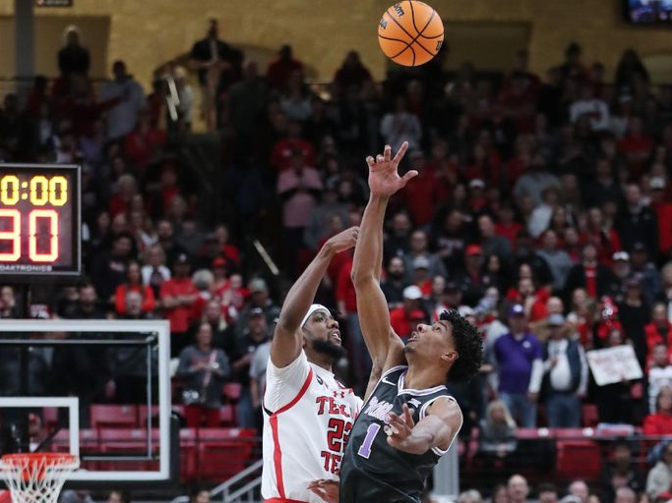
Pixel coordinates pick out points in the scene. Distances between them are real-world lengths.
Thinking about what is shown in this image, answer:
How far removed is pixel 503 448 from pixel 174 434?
633cm

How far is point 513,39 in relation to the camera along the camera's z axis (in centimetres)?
2898

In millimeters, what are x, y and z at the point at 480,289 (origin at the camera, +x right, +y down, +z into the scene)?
(1656, 434, 18981)

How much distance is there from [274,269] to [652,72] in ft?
35.6

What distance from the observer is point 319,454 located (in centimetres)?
904

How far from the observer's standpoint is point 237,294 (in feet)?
61.2

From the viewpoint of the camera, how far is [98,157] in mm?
21291

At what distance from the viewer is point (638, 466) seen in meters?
17.6

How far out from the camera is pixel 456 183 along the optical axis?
69.9 feet

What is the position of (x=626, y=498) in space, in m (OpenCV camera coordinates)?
(2.88, 2.45, 16.41)

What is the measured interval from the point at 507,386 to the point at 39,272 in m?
7.56

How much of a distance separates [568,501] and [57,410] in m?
5.89

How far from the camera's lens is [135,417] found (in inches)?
606

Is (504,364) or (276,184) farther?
(276,184)

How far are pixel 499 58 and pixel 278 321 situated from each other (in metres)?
20.7

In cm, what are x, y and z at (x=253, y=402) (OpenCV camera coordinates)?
(-86, 158, 1736)

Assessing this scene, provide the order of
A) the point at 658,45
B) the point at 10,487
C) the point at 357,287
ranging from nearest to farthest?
the point at 357,287 → the point at 10,487 → the point at 658,45

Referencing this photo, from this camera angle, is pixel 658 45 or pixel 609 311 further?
pixel 658 45

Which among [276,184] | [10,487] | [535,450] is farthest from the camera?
[276,184]

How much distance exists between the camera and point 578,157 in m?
22.4

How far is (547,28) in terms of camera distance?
94.8 ft

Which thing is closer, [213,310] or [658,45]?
[213,310]

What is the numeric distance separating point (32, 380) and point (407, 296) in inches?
194
